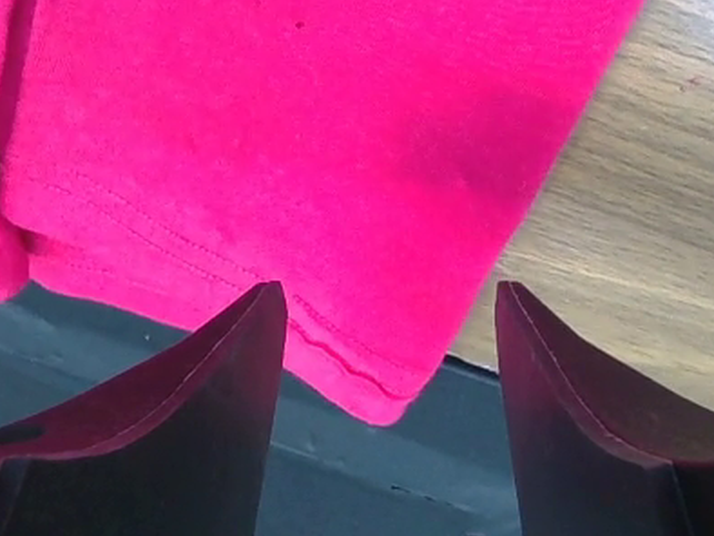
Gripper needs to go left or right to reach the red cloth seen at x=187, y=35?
Left, as far as I can tell.
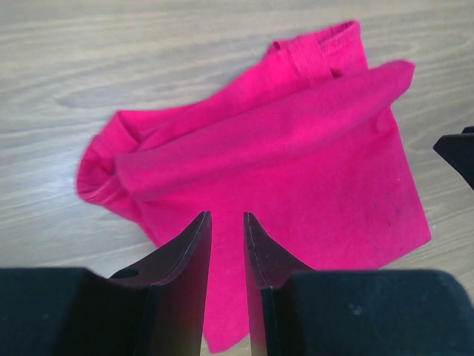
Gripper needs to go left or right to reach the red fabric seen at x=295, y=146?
Right, as far as I can tell.
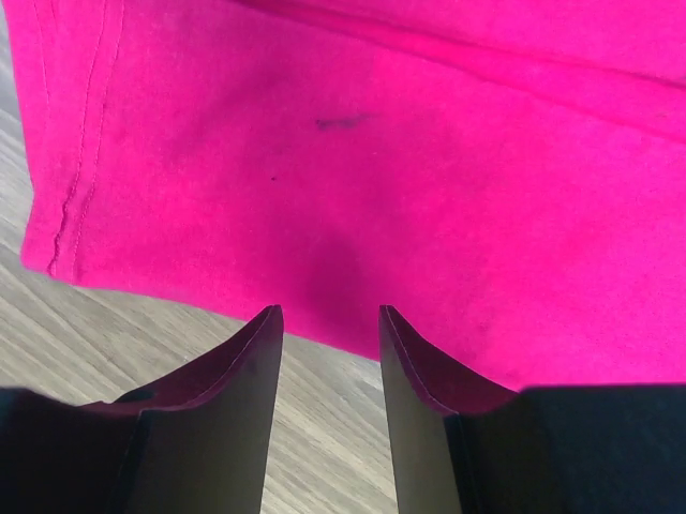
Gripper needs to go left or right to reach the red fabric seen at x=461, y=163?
Right, as far as I can tell.
